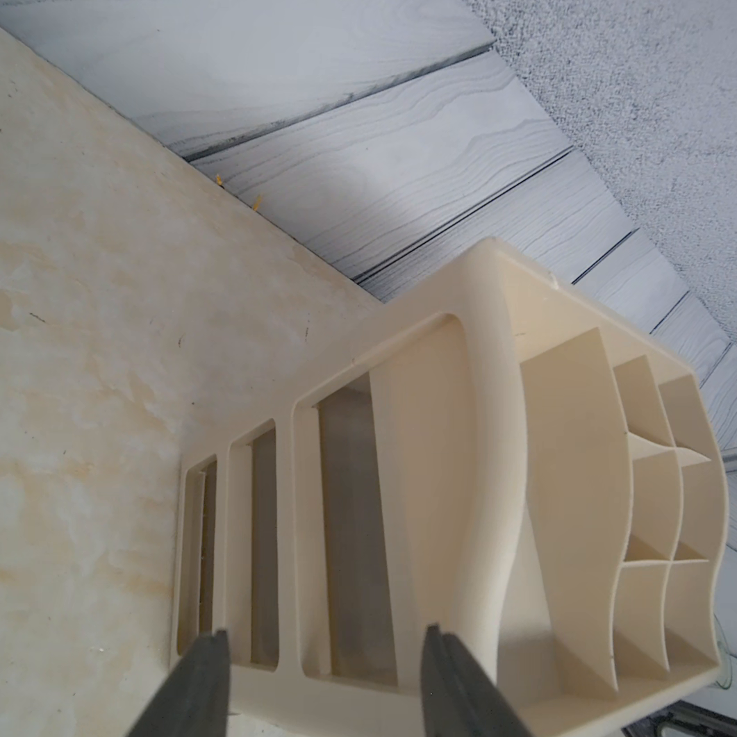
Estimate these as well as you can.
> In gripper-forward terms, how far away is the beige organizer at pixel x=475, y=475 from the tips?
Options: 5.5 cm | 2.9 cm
5.5 cm
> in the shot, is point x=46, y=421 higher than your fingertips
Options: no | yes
yes
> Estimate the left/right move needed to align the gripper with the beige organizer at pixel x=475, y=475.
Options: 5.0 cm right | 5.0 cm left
5.0 cm right
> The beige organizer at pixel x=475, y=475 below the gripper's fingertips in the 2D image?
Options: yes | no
no
